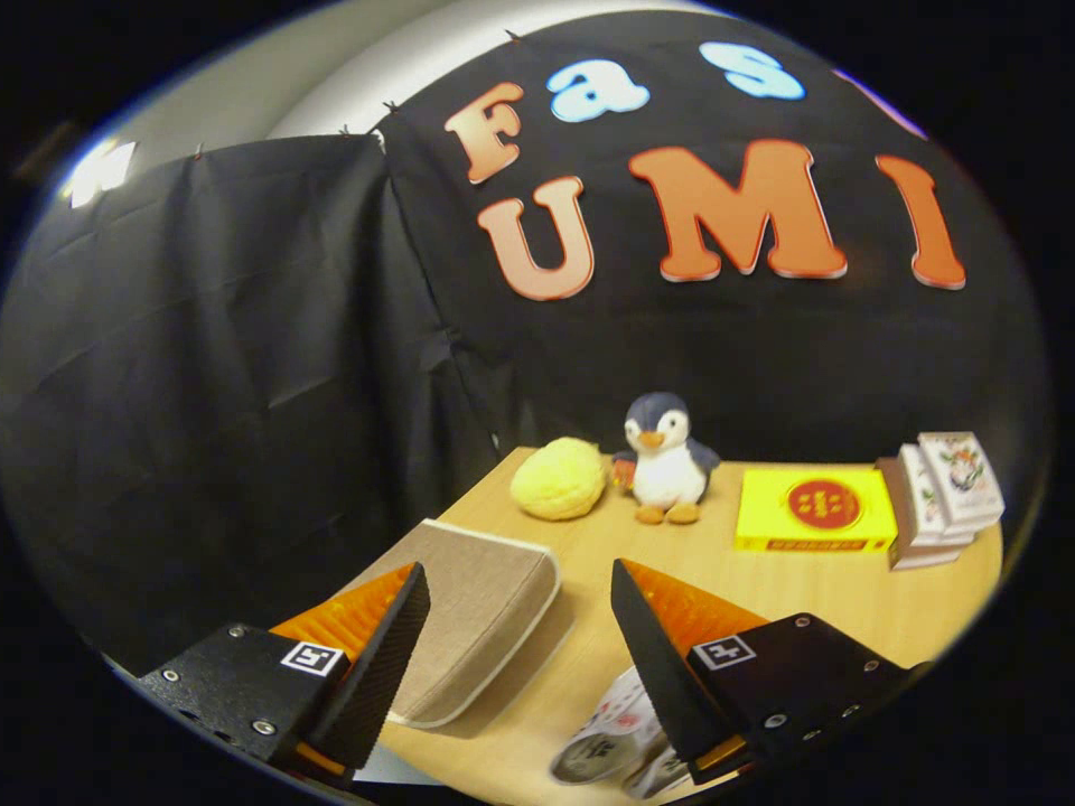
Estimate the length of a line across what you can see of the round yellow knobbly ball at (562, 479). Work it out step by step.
Actual size ≈ 16.0 cm
Edges: (511, 479), (606, 479)
Size in pixels = 606 − 511 = 95 px
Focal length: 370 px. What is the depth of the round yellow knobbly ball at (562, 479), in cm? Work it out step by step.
Depth = focal length × actual size ÷ size in pixels = 370 × 16.0 ÷ 95 = 62.3 cm
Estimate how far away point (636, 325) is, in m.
0.72
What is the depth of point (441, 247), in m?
0.98
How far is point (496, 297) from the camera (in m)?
0.95
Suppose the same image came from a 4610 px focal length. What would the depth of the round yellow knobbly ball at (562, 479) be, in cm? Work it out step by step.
Depth = focal length × actual size ÷ size in pixels = 4610 × 16.0 ÷ 95 = 776.4 cm
